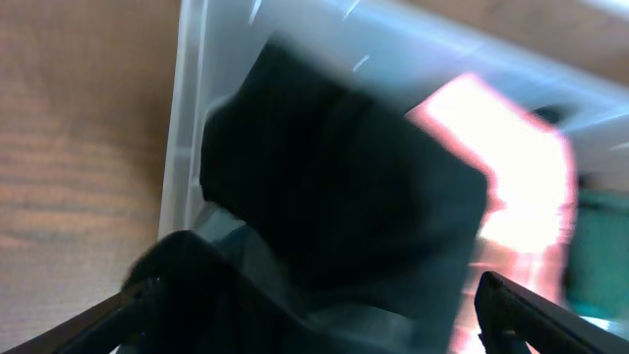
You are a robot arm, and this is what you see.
* **measured depth of the surface at x=565, y=44:** 49.9 centimeters
* **measured depth of the surface at x=173, y=40:** 24.7 centimeters
* **measured depth of the surface at x=44, y=280:** 19.9 centimeters
* **measured depth of the surface at x=98, y=27:** 22.7 centimeters
* **measured depth of the surface at x=111, y=71:** 22.7 centimeters
* **measured depth of the surface at x=581, y=289:** 20.4 centimeters
* **true distance the surface at x=565, y=44 to the surface at x=173, y=40:** 57.3 centimeters
* **the surface at x=82, y=105 depth:** 21.7 centimeters
